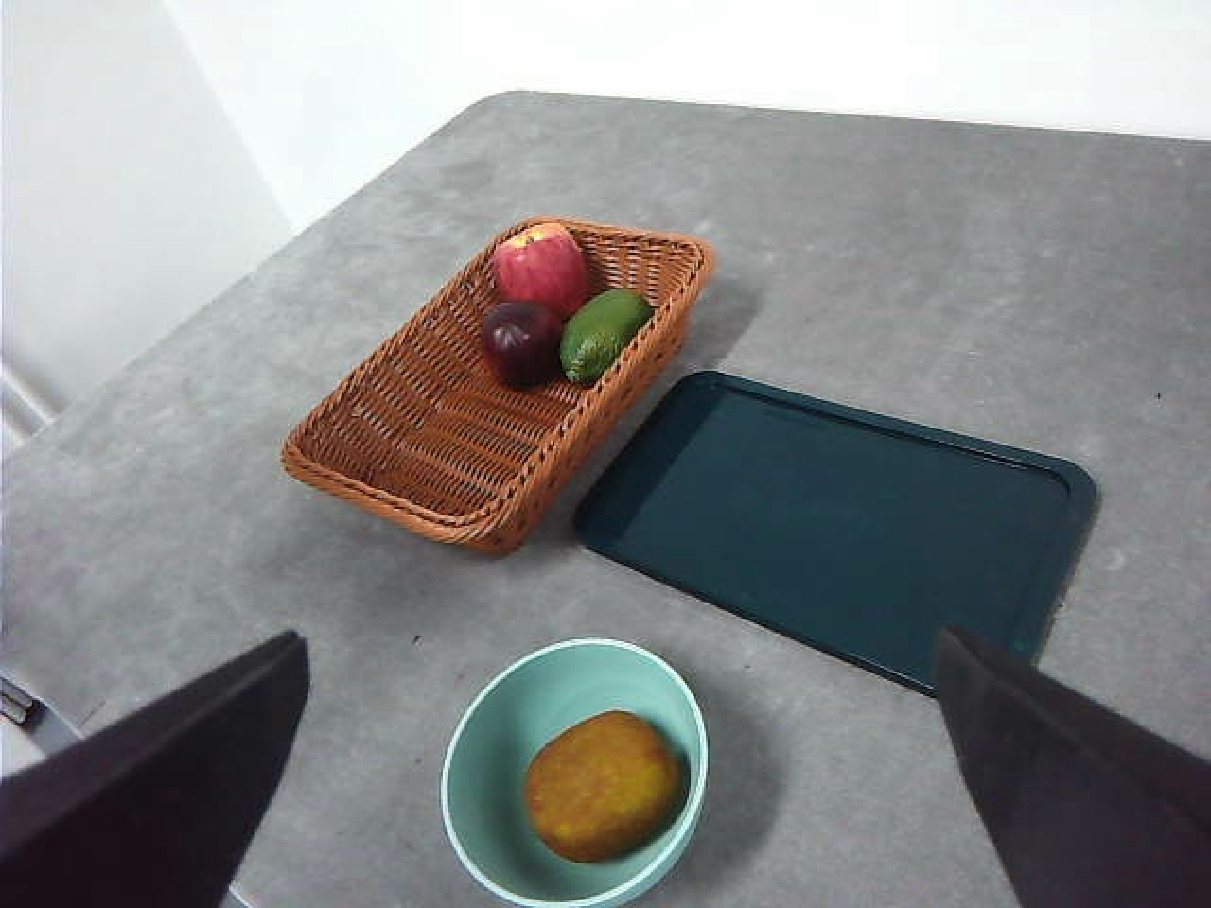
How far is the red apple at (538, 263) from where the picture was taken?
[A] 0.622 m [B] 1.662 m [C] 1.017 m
A
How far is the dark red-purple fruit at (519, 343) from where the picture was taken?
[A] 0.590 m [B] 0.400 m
A
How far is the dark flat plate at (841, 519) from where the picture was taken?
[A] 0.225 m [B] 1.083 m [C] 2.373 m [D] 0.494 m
D
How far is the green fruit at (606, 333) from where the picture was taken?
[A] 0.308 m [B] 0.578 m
B
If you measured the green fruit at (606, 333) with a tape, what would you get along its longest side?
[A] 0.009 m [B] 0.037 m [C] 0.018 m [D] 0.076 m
D
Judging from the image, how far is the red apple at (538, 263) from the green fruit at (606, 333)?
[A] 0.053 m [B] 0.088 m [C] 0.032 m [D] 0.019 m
B
